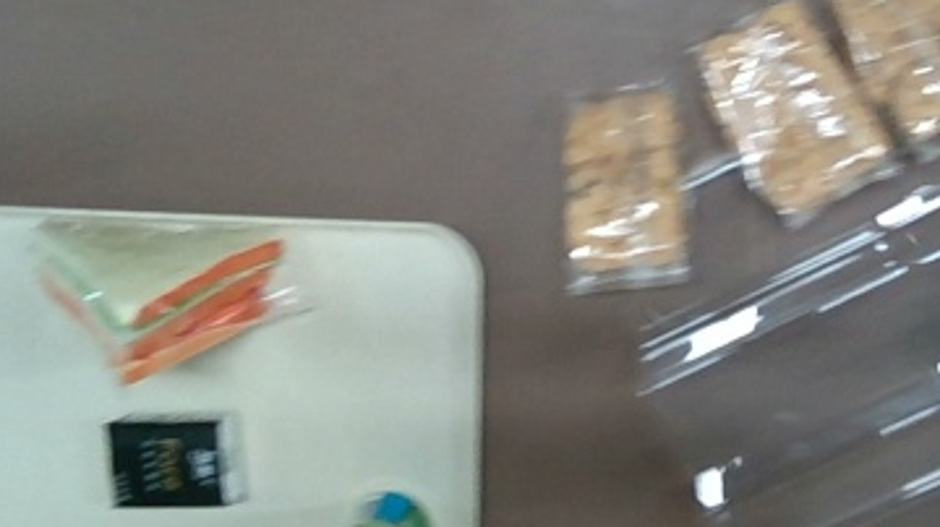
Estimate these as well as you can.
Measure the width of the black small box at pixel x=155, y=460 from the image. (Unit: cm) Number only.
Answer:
7.5
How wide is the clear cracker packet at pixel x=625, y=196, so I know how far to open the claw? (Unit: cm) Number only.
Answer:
6.4
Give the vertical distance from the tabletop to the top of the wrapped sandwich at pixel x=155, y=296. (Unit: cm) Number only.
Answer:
10.4
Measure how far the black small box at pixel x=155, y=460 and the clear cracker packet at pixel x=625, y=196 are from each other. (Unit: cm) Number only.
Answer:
32.3
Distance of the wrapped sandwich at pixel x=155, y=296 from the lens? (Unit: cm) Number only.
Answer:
51.8
